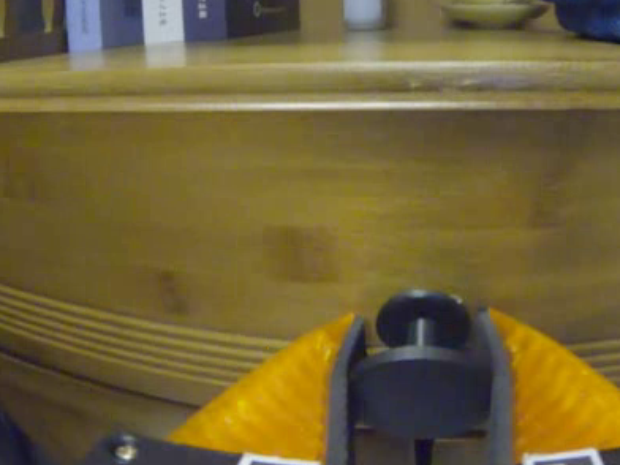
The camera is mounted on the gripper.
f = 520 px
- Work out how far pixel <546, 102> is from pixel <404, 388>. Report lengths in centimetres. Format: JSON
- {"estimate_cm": 8.6}
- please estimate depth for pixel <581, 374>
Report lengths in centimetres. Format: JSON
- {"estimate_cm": 10.2}
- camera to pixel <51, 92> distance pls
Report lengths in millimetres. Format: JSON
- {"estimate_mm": 152}
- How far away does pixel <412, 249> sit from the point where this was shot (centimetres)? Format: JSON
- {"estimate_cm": 13.6}
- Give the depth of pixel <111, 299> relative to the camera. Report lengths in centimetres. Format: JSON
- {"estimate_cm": 17.3}
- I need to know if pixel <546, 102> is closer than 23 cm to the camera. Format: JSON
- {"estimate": true}
